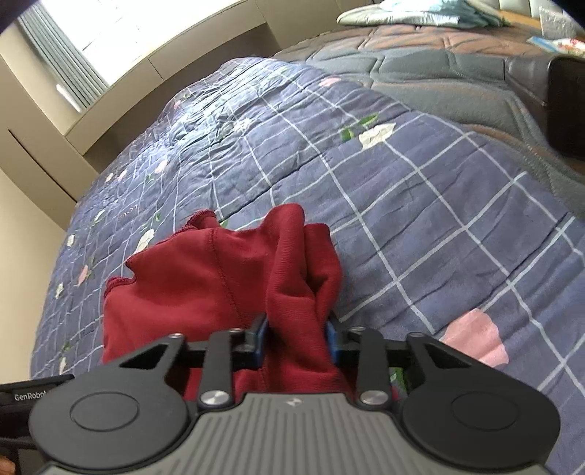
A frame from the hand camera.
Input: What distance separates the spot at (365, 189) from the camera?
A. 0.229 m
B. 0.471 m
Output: A.
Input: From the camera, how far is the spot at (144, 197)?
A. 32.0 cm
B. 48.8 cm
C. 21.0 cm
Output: B.
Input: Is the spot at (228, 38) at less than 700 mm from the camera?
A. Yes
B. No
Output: B.
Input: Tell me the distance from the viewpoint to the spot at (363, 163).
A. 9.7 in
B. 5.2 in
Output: A.
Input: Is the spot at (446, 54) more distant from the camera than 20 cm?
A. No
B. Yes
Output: B.
